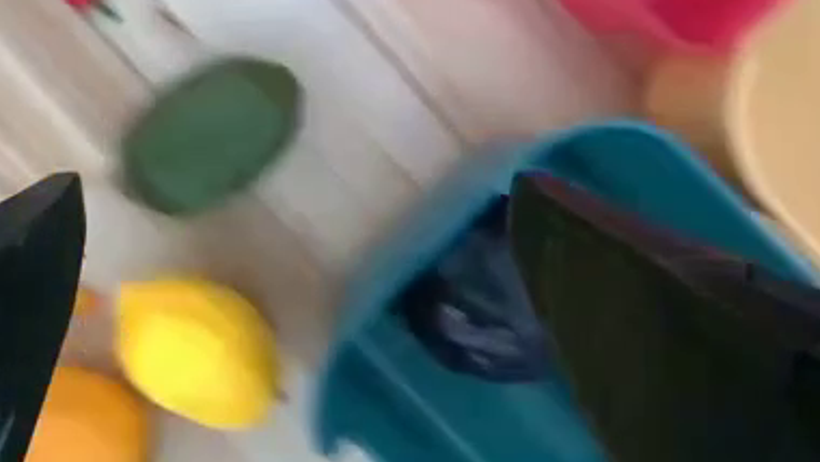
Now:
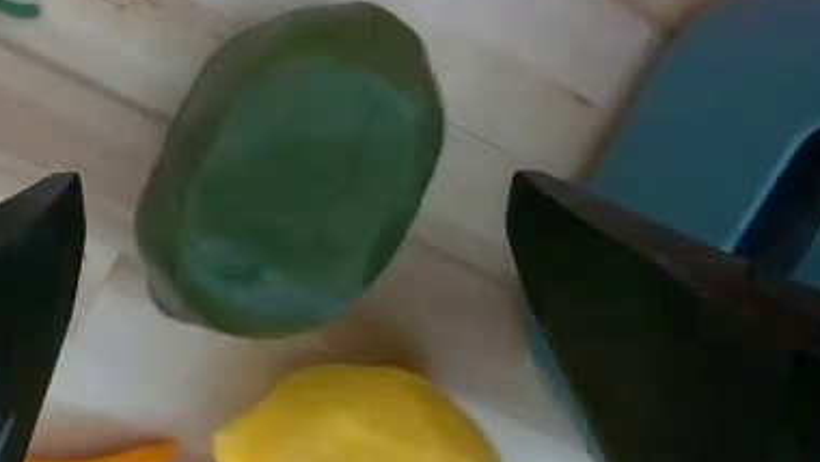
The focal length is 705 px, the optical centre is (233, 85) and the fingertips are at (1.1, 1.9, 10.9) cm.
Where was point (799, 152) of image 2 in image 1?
[467, 217]
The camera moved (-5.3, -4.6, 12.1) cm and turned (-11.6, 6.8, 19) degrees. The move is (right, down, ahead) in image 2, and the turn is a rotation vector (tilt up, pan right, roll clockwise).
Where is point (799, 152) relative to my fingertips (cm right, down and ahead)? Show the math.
In image 1: (467, 217)
Lens distortion: small
Corrected for the turn = (467, 217) rotated by (11.6, -6.8, -19) degrees = (383, 7)
Parallax in x = 383 - 799 = -416 px
Pixels from centre = 383 - 233 = 150 px
Depth = (focal length · move right - pixels from centre · move ahead) / parallax = (705 · (-5.3) - 150 · 12.1) / (-416) = (-3736.5 - 1815) / (-416) = -5551.5 / (-416) = 13.3 cm
Right of the camera = (x - centre x) · depth / focal length = (799 - 233) · 13.3 / 705 = 10.7 cm
Down from the camera = (y - centre y) · depth / focal length = (152 - 85) · 13.3 / 705 = 1.3 cm
Offset = (right, down, depth) - fingertips = (10.7, 1.3, 13.3) - (1.1, 1.9, 10.9) = (9.6, -0.6, 2.4) cm
Between the fingers? no
